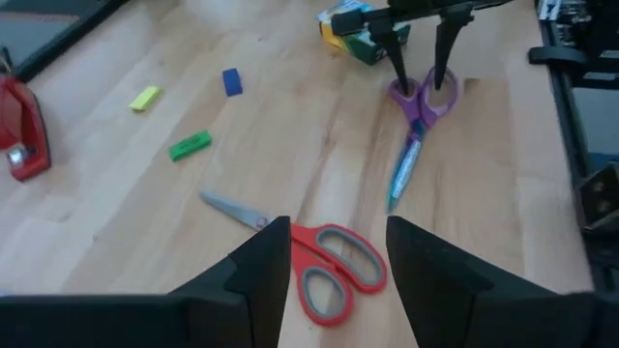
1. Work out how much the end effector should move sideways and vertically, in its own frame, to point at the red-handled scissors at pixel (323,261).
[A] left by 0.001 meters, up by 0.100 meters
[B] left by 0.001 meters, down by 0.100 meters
B
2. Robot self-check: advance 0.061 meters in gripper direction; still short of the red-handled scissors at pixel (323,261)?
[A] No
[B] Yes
B
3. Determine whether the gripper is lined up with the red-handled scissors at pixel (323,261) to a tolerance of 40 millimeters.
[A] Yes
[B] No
B
